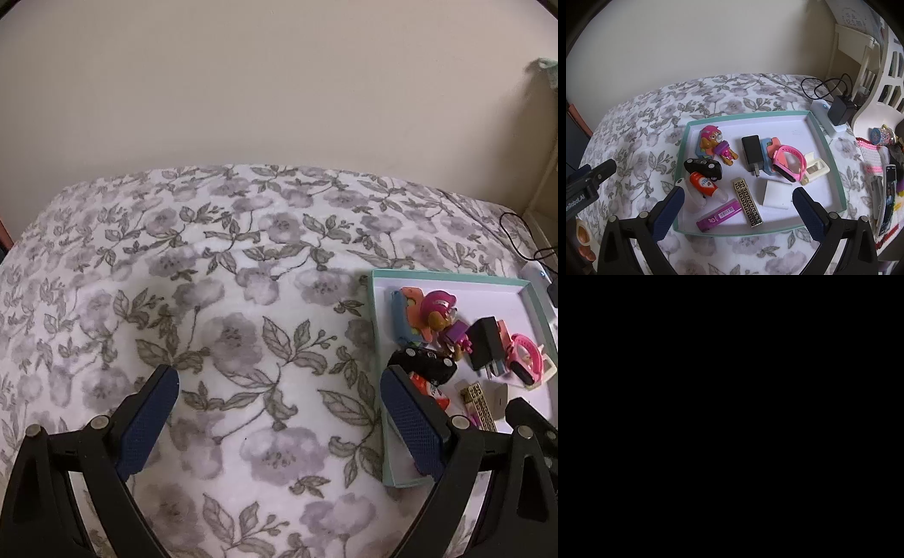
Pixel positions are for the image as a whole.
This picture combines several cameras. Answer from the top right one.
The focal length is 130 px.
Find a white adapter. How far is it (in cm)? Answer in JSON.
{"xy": [775, 195], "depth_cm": 17.9}
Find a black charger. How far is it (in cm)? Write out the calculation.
Position in the image: (751, 152)
Opposite edges: (749, 136), (759, 176)
Span in pixels = √((759 − 749)² + (176 − 136)²) = 41 px
Real span ≈ 6.9 cm
Depth = focal length × real span / span in pixels = 130 × 6.9 / 41 = 21.9 cm
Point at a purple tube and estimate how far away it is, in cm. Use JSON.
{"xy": [719, 216], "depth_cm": 18.5}
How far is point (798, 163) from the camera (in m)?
0.23
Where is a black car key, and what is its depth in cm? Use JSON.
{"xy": [703, 168], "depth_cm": 21.7}
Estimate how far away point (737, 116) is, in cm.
27.8
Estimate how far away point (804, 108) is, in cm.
31.0
